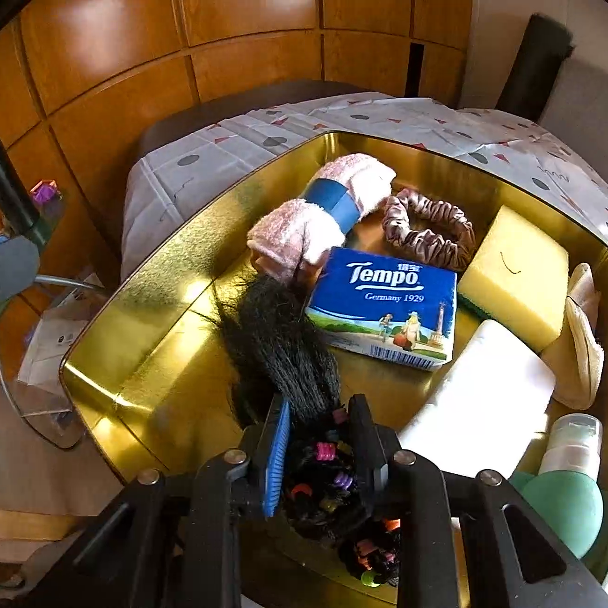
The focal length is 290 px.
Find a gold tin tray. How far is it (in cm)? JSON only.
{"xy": [155, 355], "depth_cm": 15.7}
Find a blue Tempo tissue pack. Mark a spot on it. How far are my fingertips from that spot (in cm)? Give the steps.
Where the fingertips would meet: at (320, 406), depth ≈ 12.9 cm
Blue Tempo tissue pack: at (385, 307), depth ≈ 13.3 cm
Ahead = object depth − fingertip depth = 13.3 − 12.9 = 0.4 cm
Right of the fingertips ≈ 3.1 cm
Down from the fingertips ≈ -4.6 cm
Straight-line distance = √(ahead² + right² + down²) = √(0.4² + 3.1² + (-4.6)²) = 5.6 cm
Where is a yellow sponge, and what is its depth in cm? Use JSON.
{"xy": [516, 271], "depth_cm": 13.9}
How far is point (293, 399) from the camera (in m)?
0.112
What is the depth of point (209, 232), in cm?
16.2
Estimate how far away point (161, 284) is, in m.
0.144
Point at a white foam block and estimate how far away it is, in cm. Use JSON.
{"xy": [483, 397], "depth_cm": 11.5}
